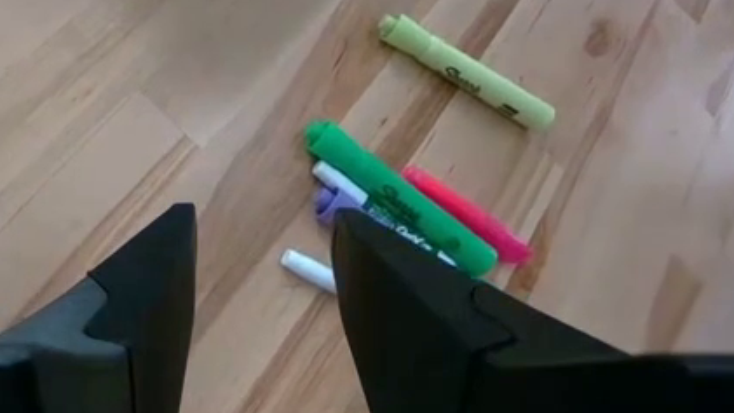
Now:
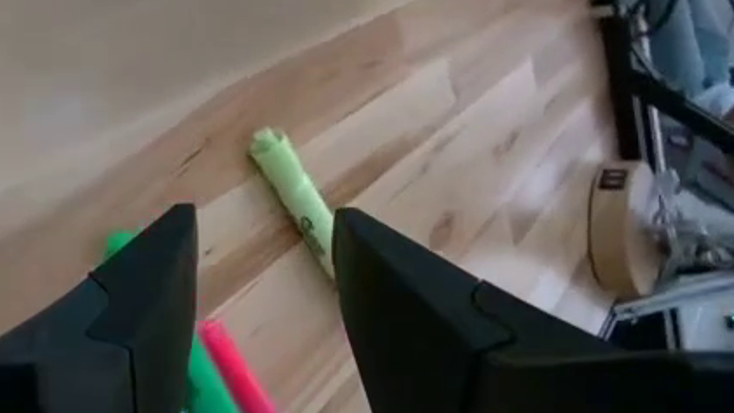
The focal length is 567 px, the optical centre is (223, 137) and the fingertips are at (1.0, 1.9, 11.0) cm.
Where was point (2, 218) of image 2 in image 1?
[231, 144]
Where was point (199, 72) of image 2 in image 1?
out of view
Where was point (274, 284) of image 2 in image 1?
[450, 129]
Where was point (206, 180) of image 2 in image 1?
[357, 72]
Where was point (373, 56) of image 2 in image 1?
out of view
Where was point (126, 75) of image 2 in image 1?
[266, 24]
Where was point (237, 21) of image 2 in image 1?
out of view
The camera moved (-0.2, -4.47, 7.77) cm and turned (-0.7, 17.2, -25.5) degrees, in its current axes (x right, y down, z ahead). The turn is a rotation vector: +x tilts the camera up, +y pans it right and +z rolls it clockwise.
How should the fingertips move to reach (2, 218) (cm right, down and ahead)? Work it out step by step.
Match in image 1: (231, 144)
Lens distortion: small
With the camera's turn undone = (231, 144) rotated by (0.7, -17.2, 25.5) degrees = (60, 102)
Parallax in y = 102 − 218 = -116 px
Pixels from centre = 102 − 137 = -35 px
Depth = (focal length × move down − pixels from centre × move ahead) / parallax = (567 × (-4.47) − (-35) × 7.77) / (-116) = (-2534.49 − (-271.95)) / (-116) = -2262.54 / (-116) = 19.5 cm
Right of the camera = (x − centre x) × depth / focal length = (2 − 223) × 19.5 / 567 = -7.6 cm
Down from the camera = (y − centre y) × depth / focal length = (218 − 137) × 19.5 / 567 = 2.8 cm
From the fingertips = (right, down, depth) − fingertips = (-7.6, 2.8, 19.5) − (1.0, 1.9, 11.0) = (-8.6, 0.9, 8.5) cm
If I closed now, would that point be between the fingertips? no
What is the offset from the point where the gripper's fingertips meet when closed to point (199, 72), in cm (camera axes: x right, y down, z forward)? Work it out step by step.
Match in image 1: out of view, so can't triangulate
Depth by eye ≈ 24.9 cm
Right of the camera = (x − centre x) × depth / focal length = (199 − 223) × 24.9 / 567 = -1.1 cm
Down from the camera = (y − centre y) × depth / focal length = (72 − 137) × 24.9 / 567 = -2.9 cm
From the fingertips = (right, down, depth) − fingertips = (-1.1, -2.9, 24.9) − (1.0, 1.9, 11.0) = (-2.1, -4.8, 13.9) cm
If I closed now, would that point be between the fingertips? no
